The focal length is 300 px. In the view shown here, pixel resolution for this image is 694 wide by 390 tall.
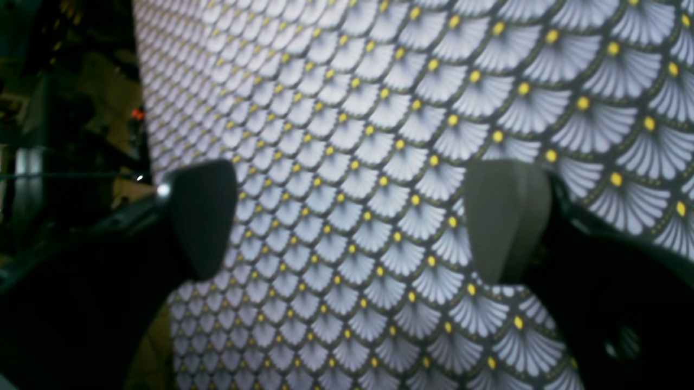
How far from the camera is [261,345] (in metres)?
0.272

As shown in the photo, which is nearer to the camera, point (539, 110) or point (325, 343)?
point (539, 110)

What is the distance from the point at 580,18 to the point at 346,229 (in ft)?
0.595

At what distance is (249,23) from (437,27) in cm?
21.2

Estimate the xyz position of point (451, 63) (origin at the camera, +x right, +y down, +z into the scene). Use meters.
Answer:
(0.061, -0.083, 0.180)

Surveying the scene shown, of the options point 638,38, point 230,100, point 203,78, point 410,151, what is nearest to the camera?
point 638,38

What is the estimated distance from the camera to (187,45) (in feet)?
1.274

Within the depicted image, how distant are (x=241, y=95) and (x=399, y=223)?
223 millimetres

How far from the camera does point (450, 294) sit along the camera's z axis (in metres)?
0.175

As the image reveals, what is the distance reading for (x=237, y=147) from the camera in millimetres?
309

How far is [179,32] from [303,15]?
10.37 inches

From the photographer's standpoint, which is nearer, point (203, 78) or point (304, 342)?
point (304, 342)

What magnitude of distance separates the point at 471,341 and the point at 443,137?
0.397 ft

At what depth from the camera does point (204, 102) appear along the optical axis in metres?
0.352

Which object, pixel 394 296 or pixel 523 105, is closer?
pixel 523 105

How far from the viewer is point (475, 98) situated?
171mm

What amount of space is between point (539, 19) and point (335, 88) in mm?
137

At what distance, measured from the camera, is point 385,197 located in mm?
204

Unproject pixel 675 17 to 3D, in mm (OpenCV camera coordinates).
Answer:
(140, -79, 124)

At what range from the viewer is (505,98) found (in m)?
0.162

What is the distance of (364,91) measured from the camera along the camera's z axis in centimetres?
21.7

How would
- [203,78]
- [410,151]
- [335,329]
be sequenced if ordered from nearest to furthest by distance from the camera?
1. [410,151]
2. [335,329]
3. [203,78]

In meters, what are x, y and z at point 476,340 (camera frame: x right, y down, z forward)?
(0.070, 0.081, 0.166)
